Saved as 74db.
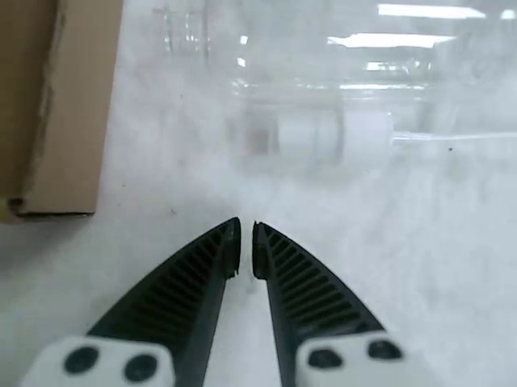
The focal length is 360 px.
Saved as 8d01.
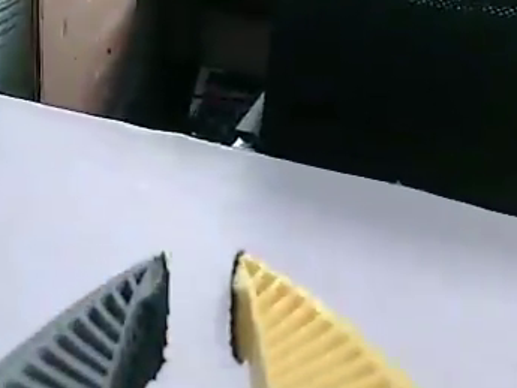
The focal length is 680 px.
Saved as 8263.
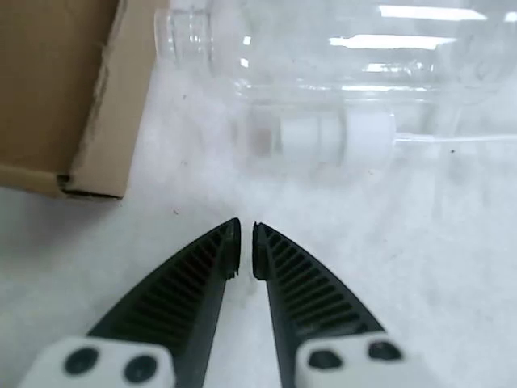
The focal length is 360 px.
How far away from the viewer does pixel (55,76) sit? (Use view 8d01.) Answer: 115.4 centimeters
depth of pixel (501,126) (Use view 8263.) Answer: 15.5 centimeters
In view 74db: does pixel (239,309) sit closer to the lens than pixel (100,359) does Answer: No
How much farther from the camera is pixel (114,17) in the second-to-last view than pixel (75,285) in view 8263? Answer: 122.6 centimeters
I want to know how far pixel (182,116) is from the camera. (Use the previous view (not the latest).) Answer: 186.4 centimeters
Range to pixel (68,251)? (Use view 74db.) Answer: 13.5 centimeters
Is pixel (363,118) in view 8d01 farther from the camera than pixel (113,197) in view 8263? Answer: Yes
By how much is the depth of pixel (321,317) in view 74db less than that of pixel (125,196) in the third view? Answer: 5.0 centimeters
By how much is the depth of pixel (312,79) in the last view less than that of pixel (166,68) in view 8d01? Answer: 166.4 centimeters
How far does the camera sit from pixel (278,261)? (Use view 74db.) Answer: 11.1 centimeters
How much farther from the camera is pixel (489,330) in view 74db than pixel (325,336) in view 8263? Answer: 6.5 centimeters
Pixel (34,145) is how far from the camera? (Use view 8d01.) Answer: 46.2 centimeters
